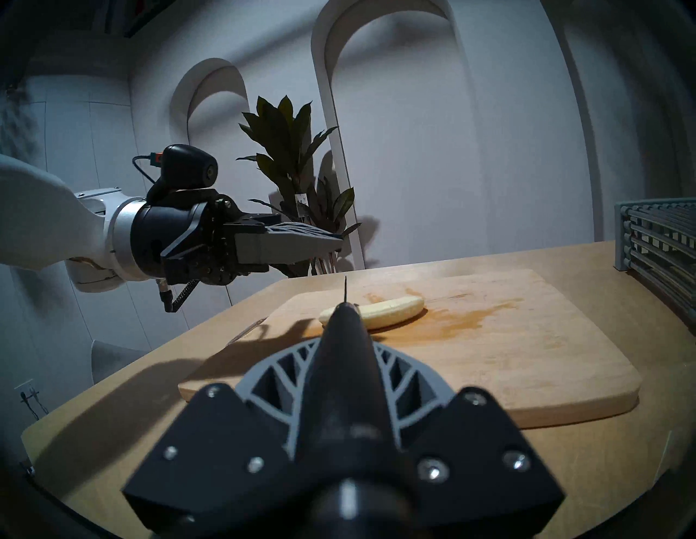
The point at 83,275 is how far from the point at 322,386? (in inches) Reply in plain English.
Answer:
approx 11.4 in
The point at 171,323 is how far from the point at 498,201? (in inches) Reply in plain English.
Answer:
approx 101.9 in
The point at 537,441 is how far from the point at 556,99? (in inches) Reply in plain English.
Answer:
approx 62.0 in
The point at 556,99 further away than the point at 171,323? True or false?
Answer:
false
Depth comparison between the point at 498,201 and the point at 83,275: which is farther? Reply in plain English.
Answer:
The more distant is the point at 498,201.
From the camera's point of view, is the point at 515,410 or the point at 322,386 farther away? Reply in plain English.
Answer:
The point at 515,410 is farther.
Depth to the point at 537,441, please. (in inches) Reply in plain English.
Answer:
Approximately 4.8 in.
